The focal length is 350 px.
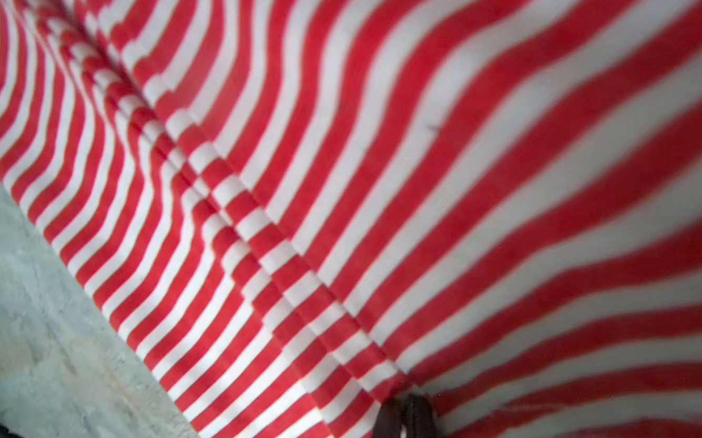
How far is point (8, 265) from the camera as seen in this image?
20.6 cm

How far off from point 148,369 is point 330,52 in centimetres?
15.8

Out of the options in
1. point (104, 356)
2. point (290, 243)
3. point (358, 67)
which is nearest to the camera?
point (358, 67)

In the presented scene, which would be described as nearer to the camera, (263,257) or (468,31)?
(468,31)

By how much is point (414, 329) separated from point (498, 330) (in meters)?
0.02

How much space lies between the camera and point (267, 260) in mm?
110

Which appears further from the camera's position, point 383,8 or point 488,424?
point 488,424

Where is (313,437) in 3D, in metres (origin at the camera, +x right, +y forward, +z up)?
(-0.012, 0.126, -0.070)

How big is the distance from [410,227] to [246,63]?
0.175 feet

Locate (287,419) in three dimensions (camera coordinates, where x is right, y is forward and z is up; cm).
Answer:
(-2.1, 12.9, -6.6)

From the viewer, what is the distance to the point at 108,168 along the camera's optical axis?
13.4cm

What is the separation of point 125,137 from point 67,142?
0.136ft

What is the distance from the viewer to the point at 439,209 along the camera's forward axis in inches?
3.08

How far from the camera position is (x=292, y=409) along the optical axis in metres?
0.13

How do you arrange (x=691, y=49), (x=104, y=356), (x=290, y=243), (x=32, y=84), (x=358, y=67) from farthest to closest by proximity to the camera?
(x=104, y=356) → (x=32, y=84) → (x=290, y=243) → (x=358, y=67) → (x=691, y=49)

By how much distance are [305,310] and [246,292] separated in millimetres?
20

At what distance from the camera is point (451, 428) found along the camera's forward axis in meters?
0.09

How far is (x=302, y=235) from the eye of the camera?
10.3 cm

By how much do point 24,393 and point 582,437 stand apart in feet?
1.09

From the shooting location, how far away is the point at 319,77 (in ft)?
0.26

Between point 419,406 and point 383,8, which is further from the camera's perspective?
point 419,406

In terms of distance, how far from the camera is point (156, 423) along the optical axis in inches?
7.26

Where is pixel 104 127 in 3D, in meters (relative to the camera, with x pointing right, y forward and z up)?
(-0.076, 0.124, 0.027)
